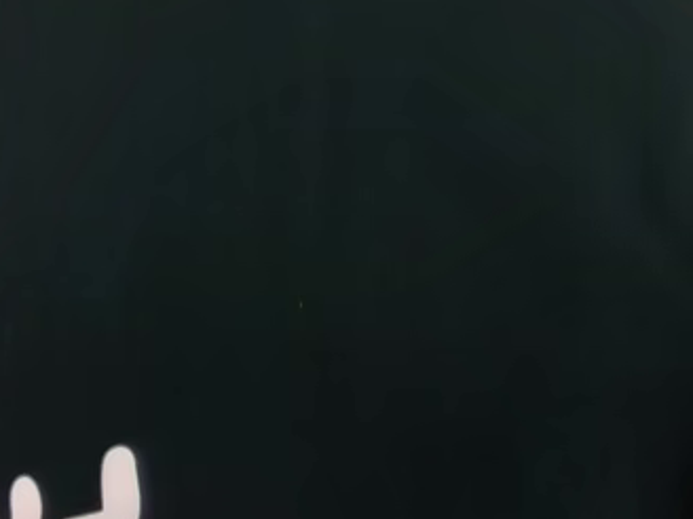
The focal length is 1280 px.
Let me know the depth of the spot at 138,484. Approximately 319 millimeters
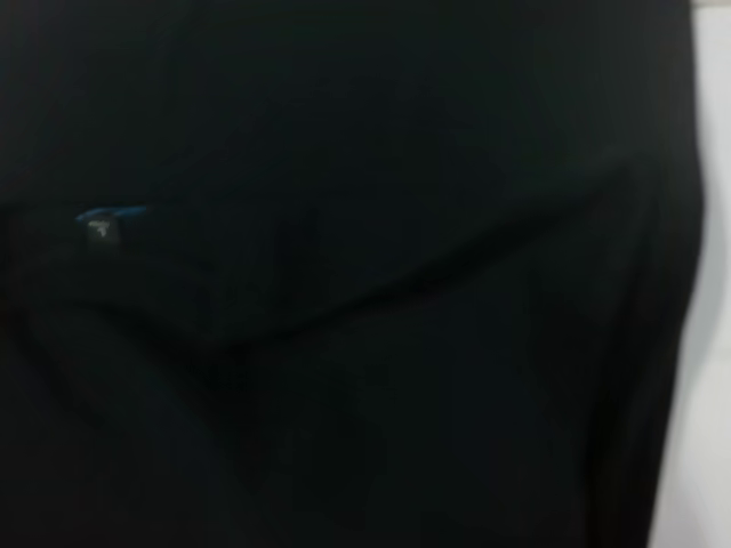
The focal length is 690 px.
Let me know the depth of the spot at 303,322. Approximately 293 millimeters
